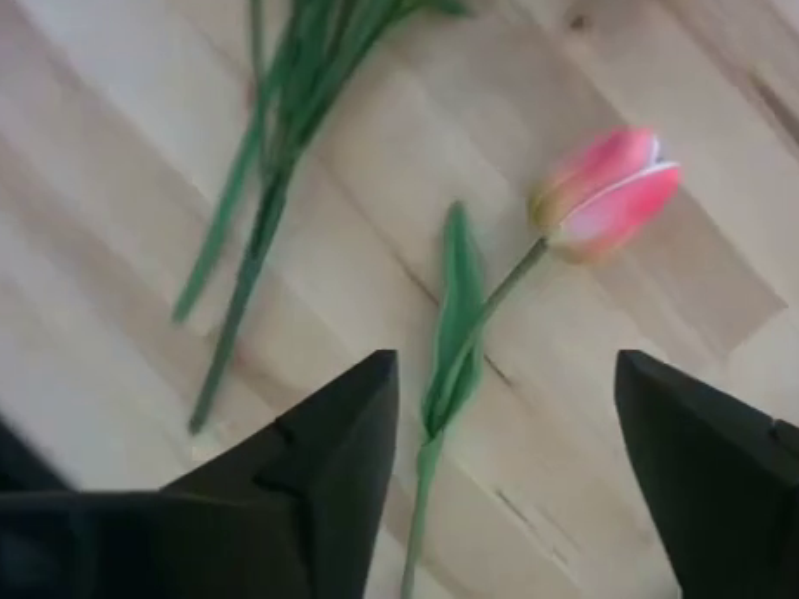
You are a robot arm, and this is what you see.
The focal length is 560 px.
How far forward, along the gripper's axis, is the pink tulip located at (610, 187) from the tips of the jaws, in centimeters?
~6.4 centimetres
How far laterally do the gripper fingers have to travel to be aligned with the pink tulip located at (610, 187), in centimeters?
right by 3.0 centimetres
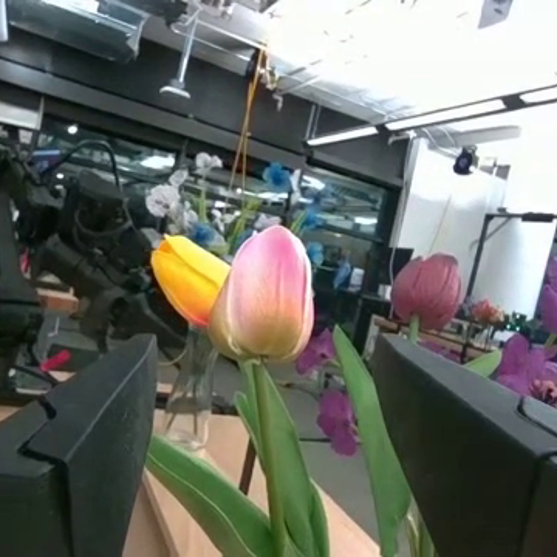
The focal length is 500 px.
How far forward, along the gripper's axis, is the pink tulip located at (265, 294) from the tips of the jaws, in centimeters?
~5.8 centimetres
